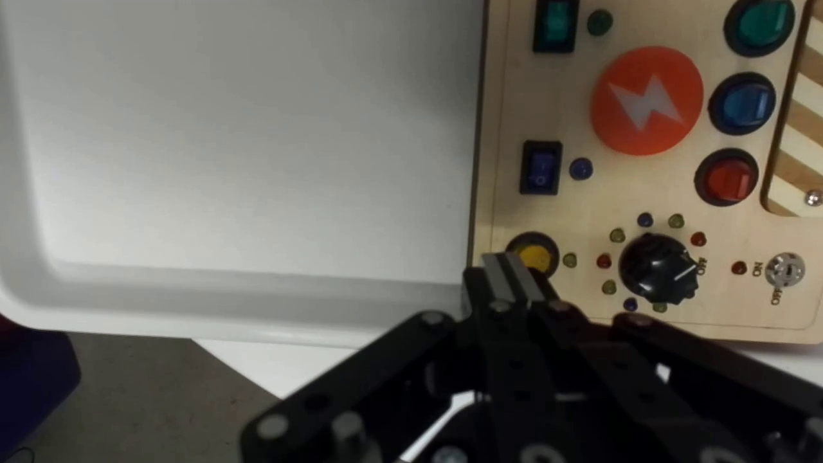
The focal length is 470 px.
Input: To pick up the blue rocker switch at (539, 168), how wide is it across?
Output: 0.016 m.
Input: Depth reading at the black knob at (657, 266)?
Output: 0.188 m.
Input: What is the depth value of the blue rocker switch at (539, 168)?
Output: 0.191 m.
